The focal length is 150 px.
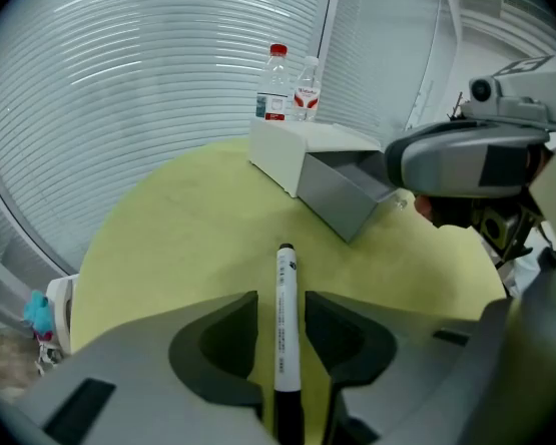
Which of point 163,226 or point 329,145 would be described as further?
point 329,145

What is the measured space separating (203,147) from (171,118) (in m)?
0.153

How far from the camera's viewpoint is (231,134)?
44.3 centimetres

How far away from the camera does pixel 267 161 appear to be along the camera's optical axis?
24.2 cm

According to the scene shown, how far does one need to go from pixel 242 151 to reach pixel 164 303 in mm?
322

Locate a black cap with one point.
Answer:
[289,421]

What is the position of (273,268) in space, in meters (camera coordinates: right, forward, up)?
(-0.004, 0.148, -0.046)

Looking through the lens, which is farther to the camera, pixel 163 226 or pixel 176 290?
pixel 163 226

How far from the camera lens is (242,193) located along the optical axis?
22.2 cm

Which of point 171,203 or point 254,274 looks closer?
point 254,274

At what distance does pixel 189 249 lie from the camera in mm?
148

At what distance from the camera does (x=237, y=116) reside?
1.345ft

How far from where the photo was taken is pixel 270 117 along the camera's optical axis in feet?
0.903

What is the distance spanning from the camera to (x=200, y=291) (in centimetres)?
12.1

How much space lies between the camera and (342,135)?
0.269 metres

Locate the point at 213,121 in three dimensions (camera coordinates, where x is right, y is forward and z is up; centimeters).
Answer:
(-19.5, 38.5, 30.3)

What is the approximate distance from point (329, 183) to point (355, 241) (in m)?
0.083

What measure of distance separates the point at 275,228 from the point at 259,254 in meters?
0.042
